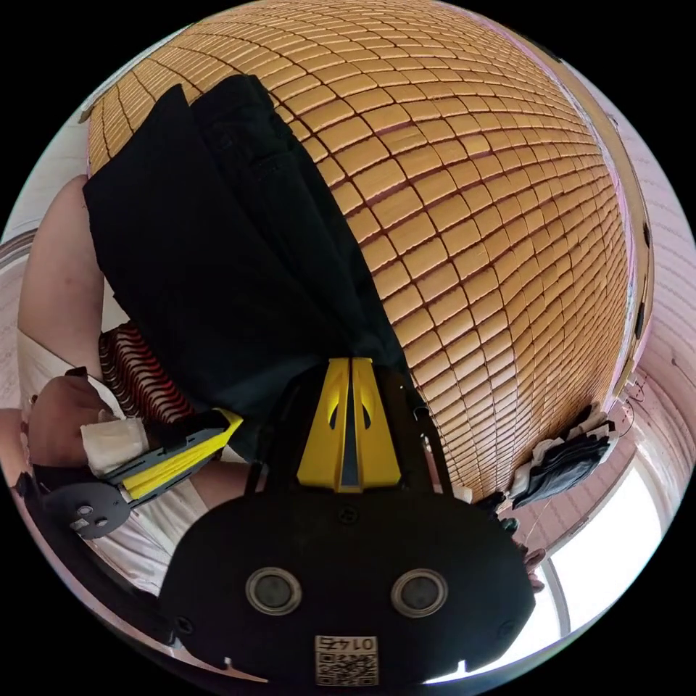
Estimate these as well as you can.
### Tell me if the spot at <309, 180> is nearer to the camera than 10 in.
yes

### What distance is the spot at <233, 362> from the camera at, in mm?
166 mm

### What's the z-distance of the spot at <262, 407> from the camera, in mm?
190 mm

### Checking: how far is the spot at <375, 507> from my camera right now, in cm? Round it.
5 cm

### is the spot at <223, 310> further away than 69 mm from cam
yes

